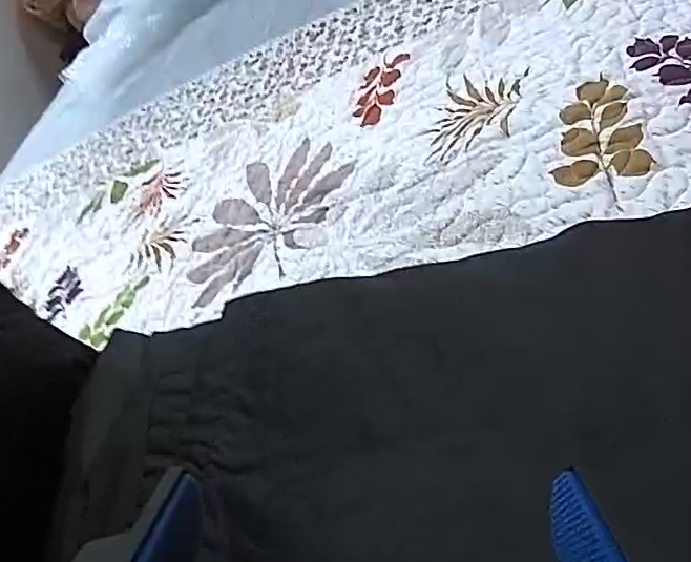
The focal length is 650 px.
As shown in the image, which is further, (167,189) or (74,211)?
(74,211)

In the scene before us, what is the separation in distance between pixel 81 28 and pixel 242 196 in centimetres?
181.0

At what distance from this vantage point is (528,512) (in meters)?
0.193

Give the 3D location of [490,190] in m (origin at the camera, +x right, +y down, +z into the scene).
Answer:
(0.084, -0.053, 0.367)

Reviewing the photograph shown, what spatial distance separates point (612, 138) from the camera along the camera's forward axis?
33.0 centimetres

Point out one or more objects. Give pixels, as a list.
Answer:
- pants (428,483)

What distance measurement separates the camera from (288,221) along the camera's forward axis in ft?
1.631

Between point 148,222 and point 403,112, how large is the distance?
30.4 centimetres

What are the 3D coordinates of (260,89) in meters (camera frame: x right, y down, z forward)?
(-0.100, -0.224, 0.730)

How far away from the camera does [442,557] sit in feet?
0.650

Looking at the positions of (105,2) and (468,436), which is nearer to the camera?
(468,436)

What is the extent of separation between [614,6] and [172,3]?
0.963 meters

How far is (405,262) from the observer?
1.226 feet

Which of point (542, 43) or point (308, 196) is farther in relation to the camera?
point (308, 196)

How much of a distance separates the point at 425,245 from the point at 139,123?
2.150 ft

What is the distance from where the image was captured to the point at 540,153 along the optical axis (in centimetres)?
36.1

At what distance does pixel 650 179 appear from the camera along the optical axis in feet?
0.976

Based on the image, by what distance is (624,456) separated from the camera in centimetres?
18.7
